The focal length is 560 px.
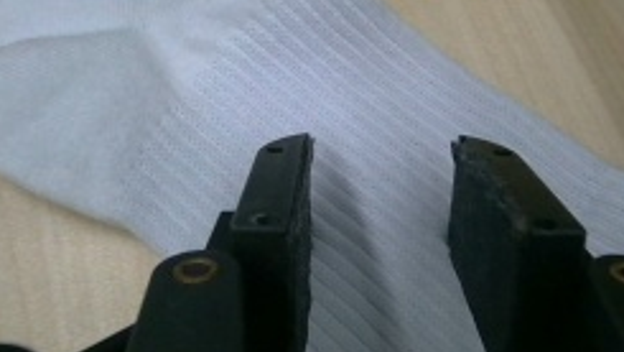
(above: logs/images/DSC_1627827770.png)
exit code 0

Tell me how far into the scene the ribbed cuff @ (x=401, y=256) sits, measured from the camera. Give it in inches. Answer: approximately 4.1 in
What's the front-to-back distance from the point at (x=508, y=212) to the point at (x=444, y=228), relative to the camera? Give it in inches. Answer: approximately 1.3 in
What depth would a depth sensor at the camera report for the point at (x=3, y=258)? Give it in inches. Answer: approximately 4.4 in
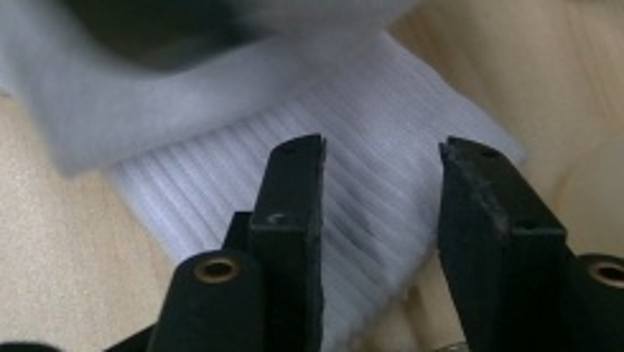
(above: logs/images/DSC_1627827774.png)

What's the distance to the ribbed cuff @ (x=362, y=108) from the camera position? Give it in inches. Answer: approximately 4.8 in
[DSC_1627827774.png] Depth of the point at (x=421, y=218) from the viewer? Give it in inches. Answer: approximately 4.5 in
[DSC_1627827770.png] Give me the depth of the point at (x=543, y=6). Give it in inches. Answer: approximately 5.1 in
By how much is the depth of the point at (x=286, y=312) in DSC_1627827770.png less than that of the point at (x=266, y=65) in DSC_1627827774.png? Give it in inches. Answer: 1.8 in
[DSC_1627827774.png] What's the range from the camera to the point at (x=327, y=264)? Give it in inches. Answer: approximately 4.2 in
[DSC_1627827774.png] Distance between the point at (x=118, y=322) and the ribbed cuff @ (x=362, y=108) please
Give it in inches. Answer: approximately 2.7 in
